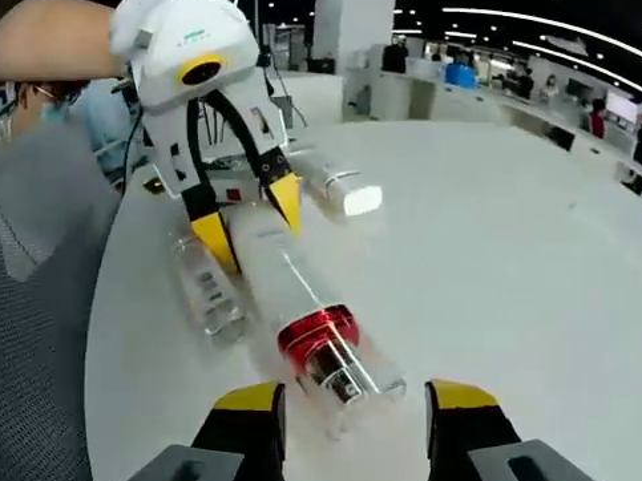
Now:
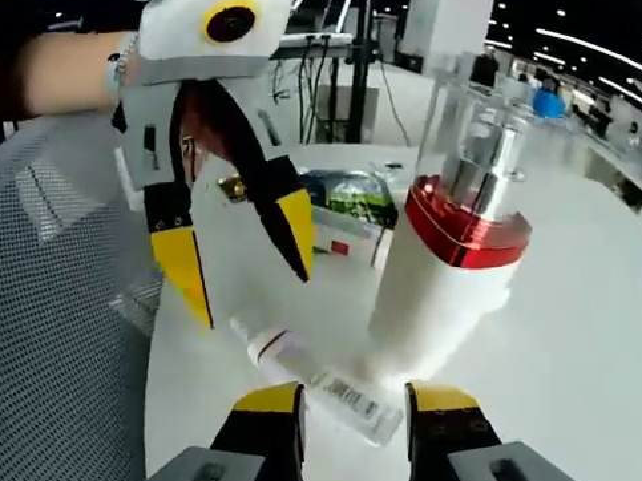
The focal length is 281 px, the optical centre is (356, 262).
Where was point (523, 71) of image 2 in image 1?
[435, 52]
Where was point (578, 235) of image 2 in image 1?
[479, 160]
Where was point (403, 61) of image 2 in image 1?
[316, 67]
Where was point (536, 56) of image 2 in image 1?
[447, 35]
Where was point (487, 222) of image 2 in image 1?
moved
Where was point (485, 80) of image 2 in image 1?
[397, 67]
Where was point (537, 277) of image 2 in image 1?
[427, 188]
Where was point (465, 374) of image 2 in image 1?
[351, 258]
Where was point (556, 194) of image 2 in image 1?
[456, 137]
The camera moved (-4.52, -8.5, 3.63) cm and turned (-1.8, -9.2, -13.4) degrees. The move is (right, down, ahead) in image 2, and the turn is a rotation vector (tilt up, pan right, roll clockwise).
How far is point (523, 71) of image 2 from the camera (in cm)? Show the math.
Same point in image 1: (435, 52)
Lens distortion: too large to triangulate
Depth ≈ 354.2 cm
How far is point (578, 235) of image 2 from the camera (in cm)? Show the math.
Same point in image 1: (479, 160)
Lens distortion: too large to triangulate
Depth ≈ 34.8 cm
